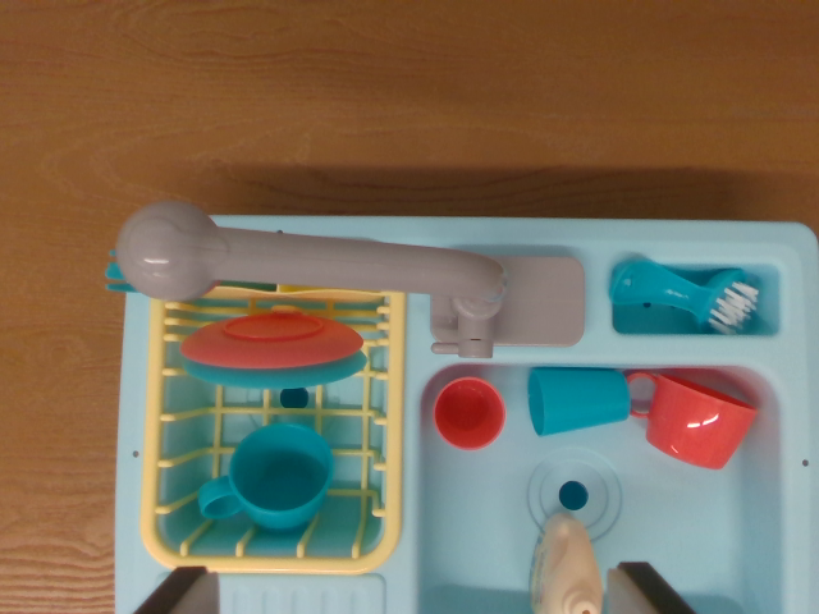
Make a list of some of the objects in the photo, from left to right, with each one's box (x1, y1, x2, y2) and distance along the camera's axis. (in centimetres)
1. light blue toy sink: [116, 217, 819, 614]; 47.5 cm
2. gray toy faucet: [116, 201, 507, 358]; 24.7 cm
3. yellow dish rack: [141, 287, 406, 574]; 46.4 cm
4. red plate: [180, 312, 363, 370]; 40.0 cm
5. teal cup: [198, 423, 334, 531]; 47.7 cm
6. red cup: [434, 377, 505, 450]; 49.5 cm
7. teal cup: [529, 367, 630, 436]; 46.0 cm
8. white plastic bottle: [530, 514, 603, 614]; 41.6 cm
9. teal scrub brush: [609, 260, 759, 334]; 44.6 cm
10. red cup: [627, 372, 756, 469]; 44.8 cm

